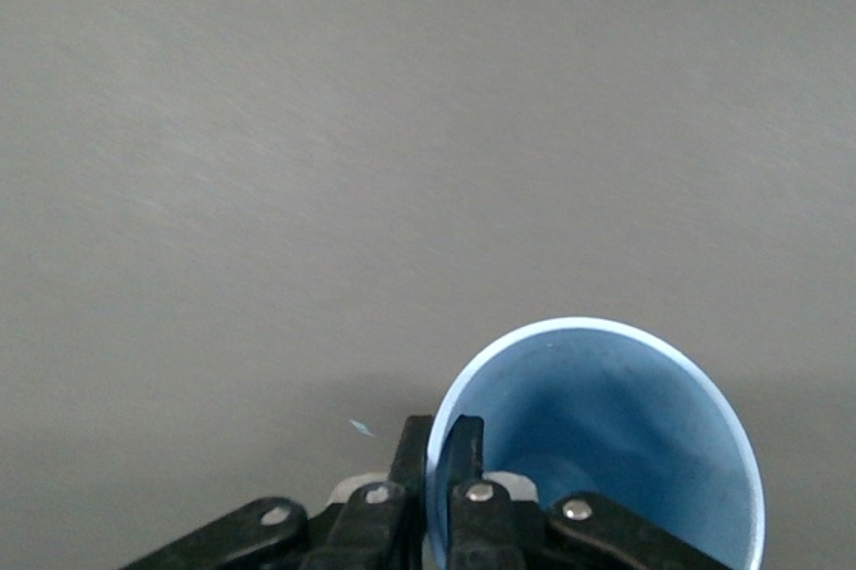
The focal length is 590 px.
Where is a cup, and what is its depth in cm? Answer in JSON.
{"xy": [590, 406], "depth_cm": 19.4}
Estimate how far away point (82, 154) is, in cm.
24.3
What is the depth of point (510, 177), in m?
0.258
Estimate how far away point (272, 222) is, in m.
0.248
